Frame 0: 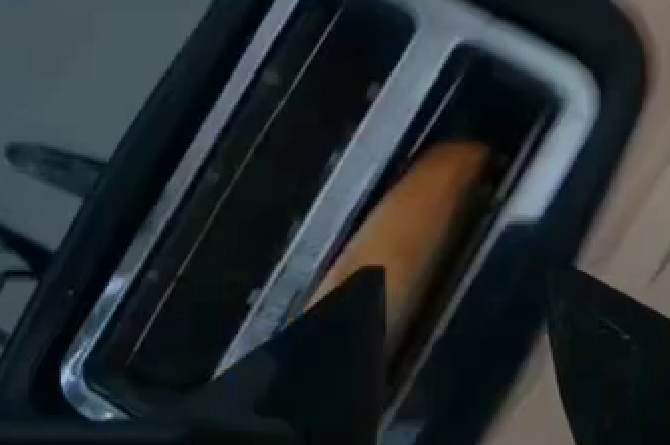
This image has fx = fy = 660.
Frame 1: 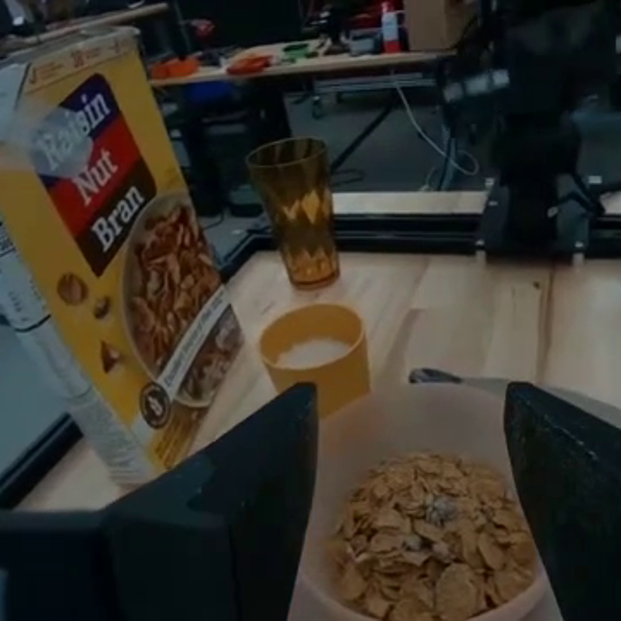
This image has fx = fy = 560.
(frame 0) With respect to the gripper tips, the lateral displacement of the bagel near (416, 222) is one centimetre left.
